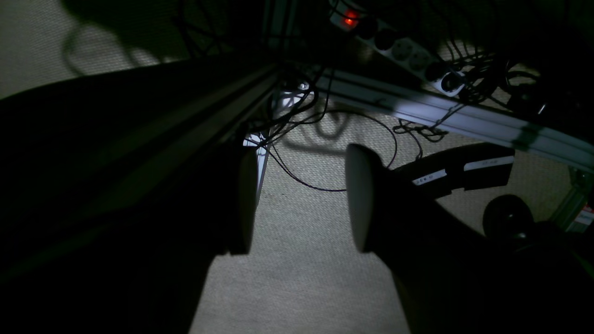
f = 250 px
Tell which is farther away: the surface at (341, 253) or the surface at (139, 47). The surface at (341, 253)
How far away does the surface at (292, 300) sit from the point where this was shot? 1221 mm
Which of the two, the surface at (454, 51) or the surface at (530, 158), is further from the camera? The surface at (530, 158)
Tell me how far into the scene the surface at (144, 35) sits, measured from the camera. 693 mm
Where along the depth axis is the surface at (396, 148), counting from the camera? 795 mm
